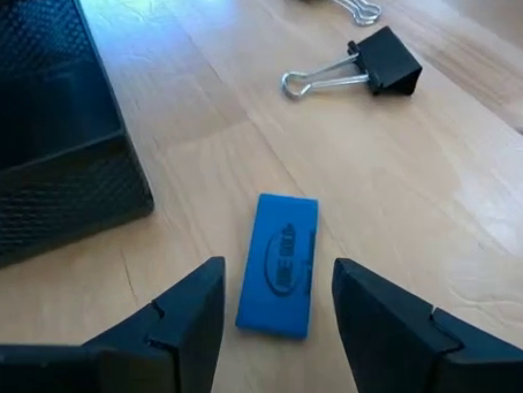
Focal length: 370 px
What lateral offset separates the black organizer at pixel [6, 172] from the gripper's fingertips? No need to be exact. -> 7 centimeters to the left
